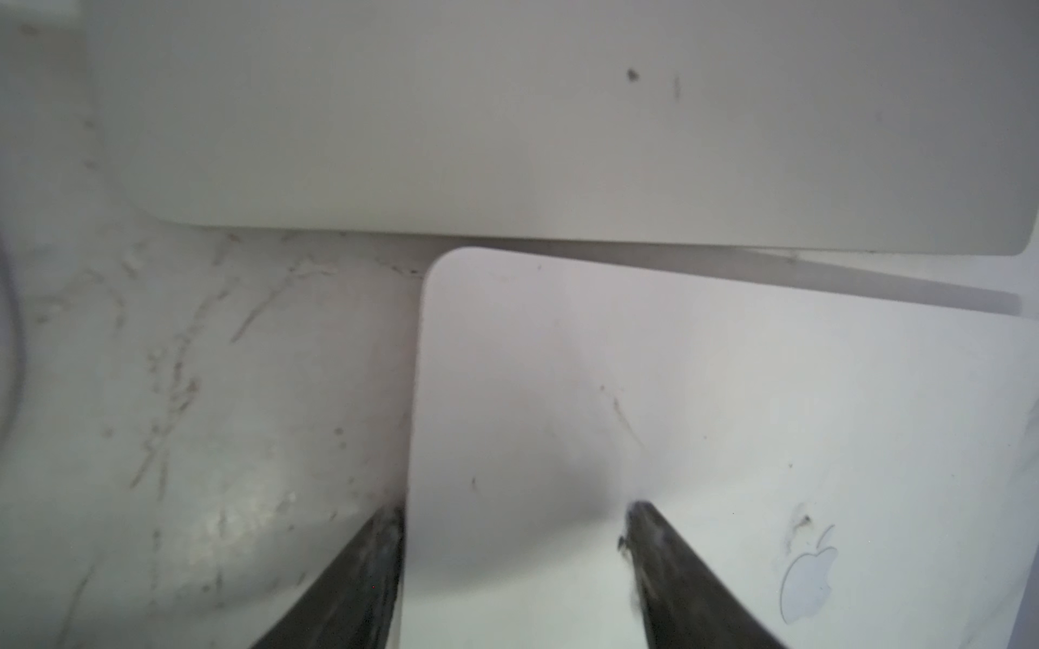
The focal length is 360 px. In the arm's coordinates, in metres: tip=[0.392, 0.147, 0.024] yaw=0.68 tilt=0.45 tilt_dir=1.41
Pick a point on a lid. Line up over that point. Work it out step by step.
Lid: pixel (618, 393)
Going straight down, the gripper lands at: (514, 525)
Error right in the image ≈ 0.029 m
Error up in the image ≈ 0.031 m
Image right, in the arm's axes = (cos(yaw), sin(yaw)) = (cos(0.68), sin(0.68)) = (0.778, 0.629)
Image up, in the arm's axes = (-sin(yaw), cos(yaw)) = (-0.629, 0.778)
Move = error right × image right + error up × image up = 0.029 × (0.778, 0.629) + 0.031 × (-0.629, 0.778) = (0.003, 0.042) m
New position = tip + move = (0.392, 0.147) + (0.003, 0.042) = (0.395, 0.189) m
Length of the move = √(0.003² + 0.042²) = 0.042 m
Lined up before the move (within 0.02 m)? 0.042 ≥ 0.02, so no
